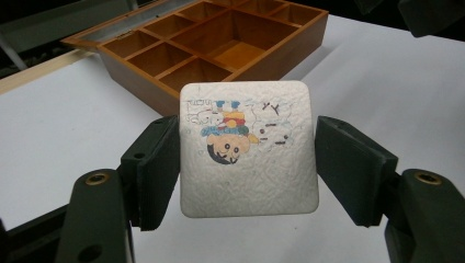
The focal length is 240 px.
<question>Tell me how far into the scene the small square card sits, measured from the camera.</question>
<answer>0.092 metres</answer>
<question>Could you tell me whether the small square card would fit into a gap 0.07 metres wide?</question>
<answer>Yes</answer>
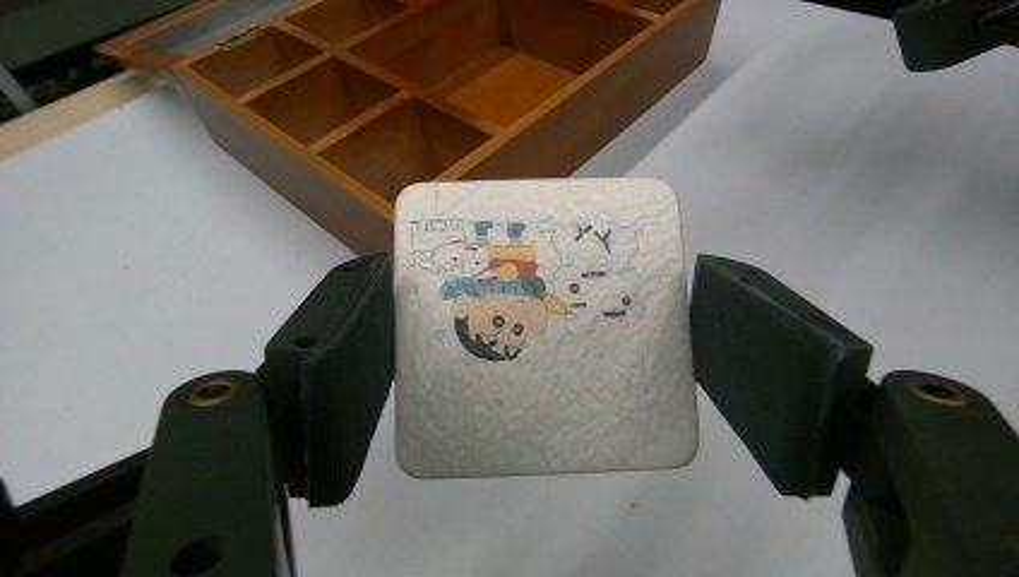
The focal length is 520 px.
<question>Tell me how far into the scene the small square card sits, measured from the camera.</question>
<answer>0.092 metres</answer>
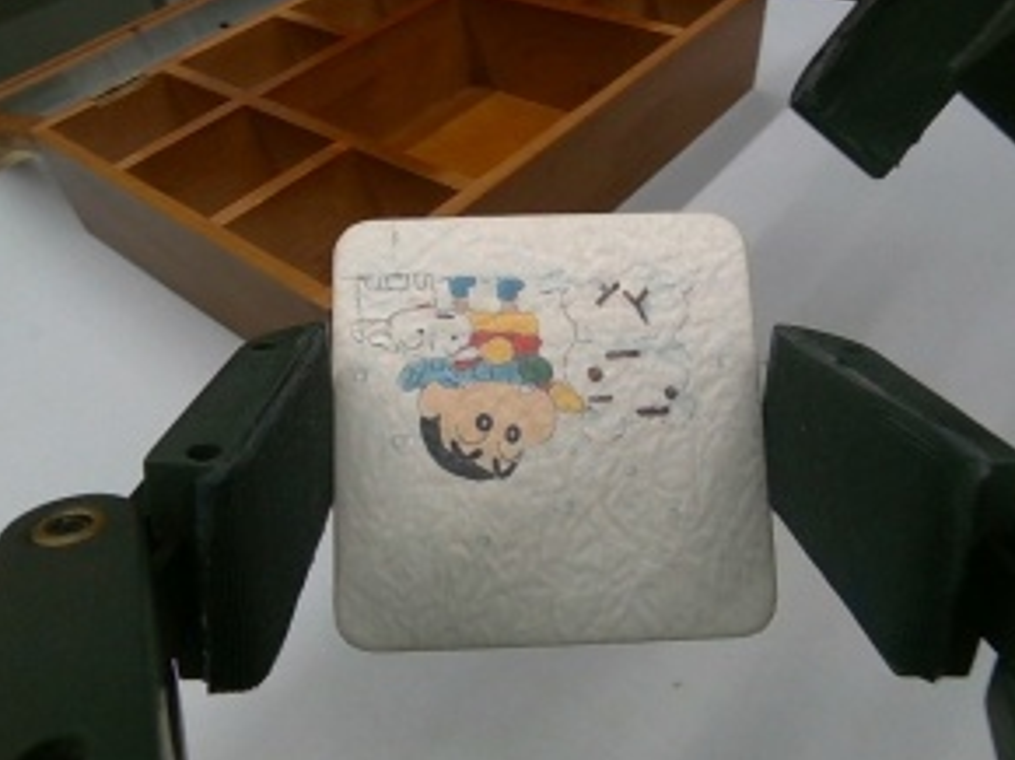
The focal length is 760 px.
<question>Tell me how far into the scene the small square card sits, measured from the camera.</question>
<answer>0.092 metres</answer>
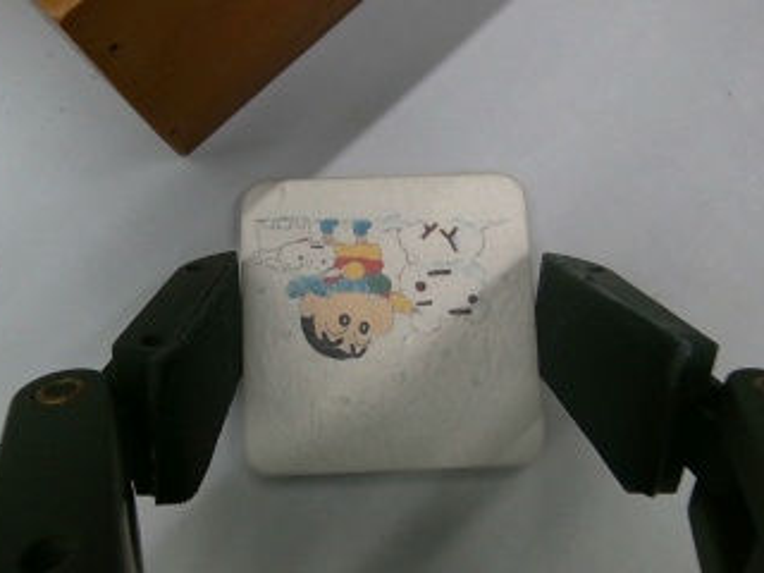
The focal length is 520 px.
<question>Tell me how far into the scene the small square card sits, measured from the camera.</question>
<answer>0.092 metres</answer>
